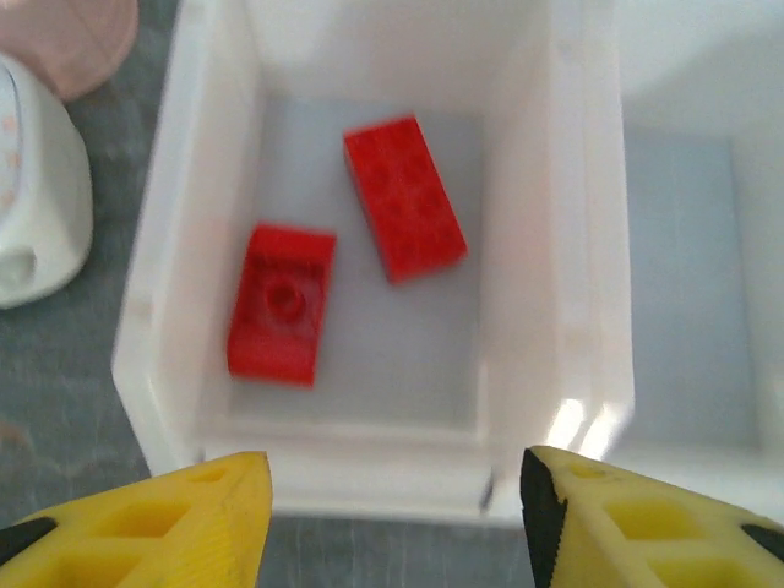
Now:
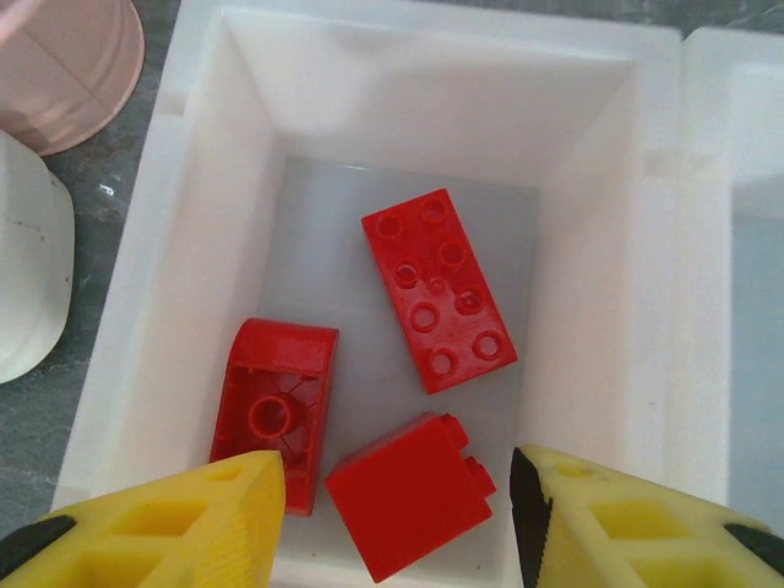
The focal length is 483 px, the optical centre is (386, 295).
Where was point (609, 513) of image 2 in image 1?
on the gripper
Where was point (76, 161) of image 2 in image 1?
[84, 107]
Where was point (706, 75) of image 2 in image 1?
out of view
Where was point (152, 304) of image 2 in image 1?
[203, 174]
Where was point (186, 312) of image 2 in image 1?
[221, 196]
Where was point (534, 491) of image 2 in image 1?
on the gripper
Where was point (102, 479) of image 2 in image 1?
[178, 305]
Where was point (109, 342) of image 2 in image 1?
[177, 194]
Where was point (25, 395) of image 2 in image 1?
[52, 313]
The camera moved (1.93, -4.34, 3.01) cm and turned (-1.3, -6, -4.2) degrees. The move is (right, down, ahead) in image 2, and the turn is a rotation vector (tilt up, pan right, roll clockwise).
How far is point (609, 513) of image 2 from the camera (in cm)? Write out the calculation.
Same point in image 1: it moves with the camera, so can't triangulate
Depth by eye ≈ 7.0 cm
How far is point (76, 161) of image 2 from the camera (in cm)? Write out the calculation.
Same point in image 1: (84, 107)
Lens distortion: small
Without the rotation = (84, 107) rotated by (1.3, 6, 4.2) degrees = (162, 86)
Parallax in x = 162 - 76 = 86 px
Pixels from centre = 162 - 386 = -224 px
Depth = (focal length × move right - pixels from centre × move ahead) / parallax = (483 × 1.93 - (-224) × 3.01) / 86 = (932.19 - (-674.24)) / 86 = 1606.43 / 86 = 18.7 cm
